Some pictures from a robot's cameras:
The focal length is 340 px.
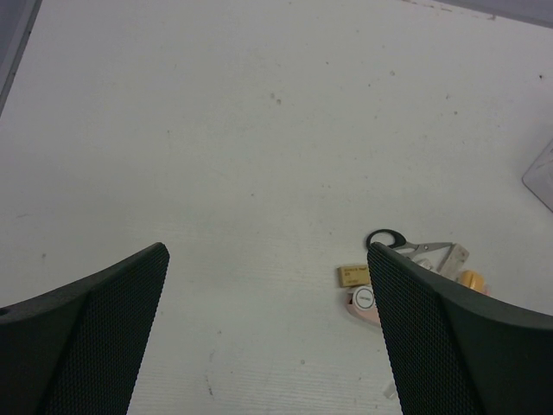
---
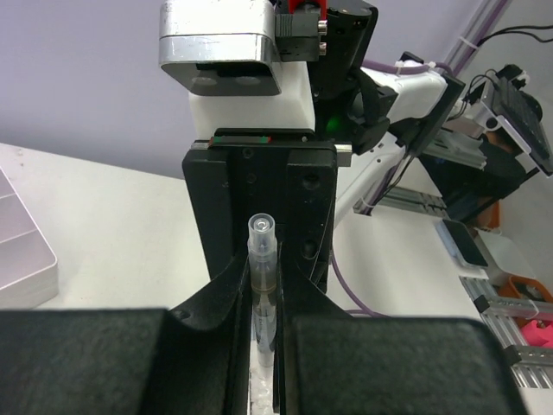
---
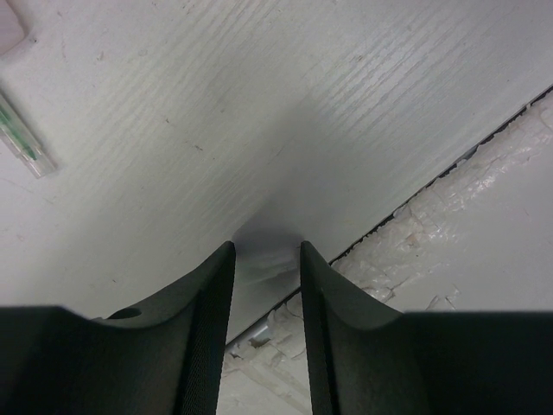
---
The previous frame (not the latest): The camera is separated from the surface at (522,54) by 122.0 cm.
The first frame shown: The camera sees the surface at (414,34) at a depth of 51.4 cm.
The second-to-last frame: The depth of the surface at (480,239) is 243.0 cm.
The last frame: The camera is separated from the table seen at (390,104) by 12.7 cm.
